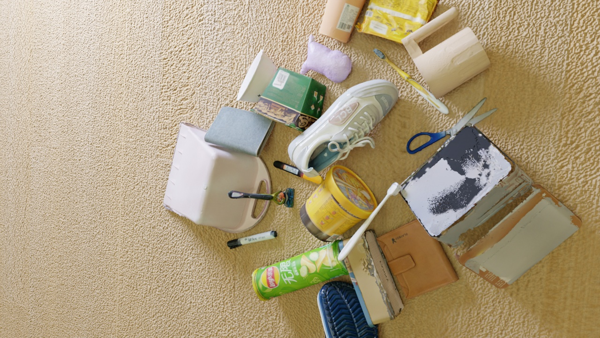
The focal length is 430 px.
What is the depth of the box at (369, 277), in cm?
82.1
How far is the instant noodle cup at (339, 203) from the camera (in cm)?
83.8
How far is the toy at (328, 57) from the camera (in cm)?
87.2
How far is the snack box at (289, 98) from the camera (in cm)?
86.6
